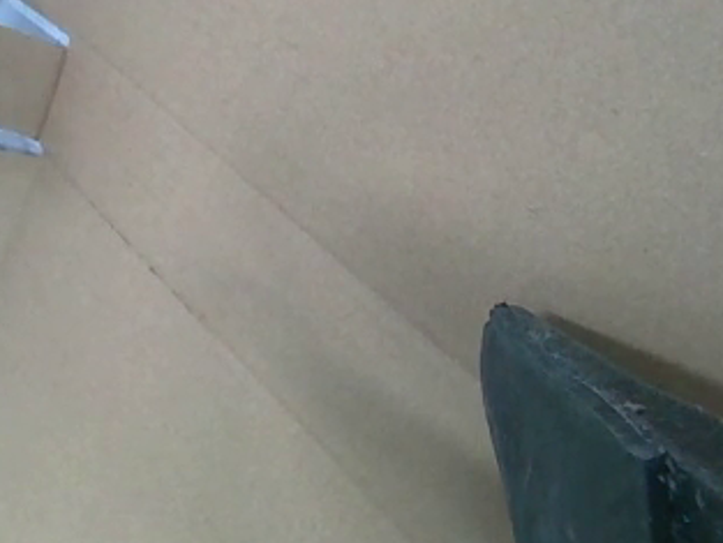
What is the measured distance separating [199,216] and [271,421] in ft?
0.149

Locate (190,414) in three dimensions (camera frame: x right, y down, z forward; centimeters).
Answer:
(-3.6, 3.0, 21.1)

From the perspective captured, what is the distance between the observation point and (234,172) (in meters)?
0.199

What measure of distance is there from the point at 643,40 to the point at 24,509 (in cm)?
20.0

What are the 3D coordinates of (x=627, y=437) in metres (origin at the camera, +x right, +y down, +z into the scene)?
(0.024, 0.015, 0.096)

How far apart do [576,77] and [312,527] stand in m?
0.095

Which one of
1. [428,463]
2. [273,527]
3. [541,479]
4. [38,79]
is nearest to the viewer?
[541,479]

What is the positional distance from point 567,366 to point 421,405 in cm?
5.5

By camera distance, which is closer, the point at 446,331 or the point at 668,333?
the point at 668,333

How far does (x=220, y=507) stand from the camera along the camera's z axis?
0.206m

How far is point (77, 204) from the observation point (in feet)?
0.787

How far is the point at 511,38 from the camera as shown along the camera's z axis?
15.3 centimetres

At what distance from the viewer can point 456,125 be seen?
16.2 cm

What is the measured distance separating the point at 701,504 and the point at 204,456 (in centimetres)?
14.2

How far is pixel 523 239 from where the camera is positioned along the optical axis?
0.154 meters

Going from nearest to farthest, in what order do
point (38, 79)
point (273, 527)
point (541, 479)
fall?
point (541, 479)
point (273, 527)
point (38, 79)

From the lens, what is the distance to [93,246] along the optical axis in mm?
236

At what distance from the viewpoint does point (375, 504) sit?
0.581ft

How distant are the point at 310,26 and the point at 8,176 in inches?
4.66

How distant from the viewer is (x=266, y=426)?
0.195 metres

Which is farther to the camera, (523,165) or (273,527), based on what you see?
(273,527)

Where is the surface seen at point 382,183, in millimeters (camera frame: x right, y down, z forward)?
(3, -15, 173)
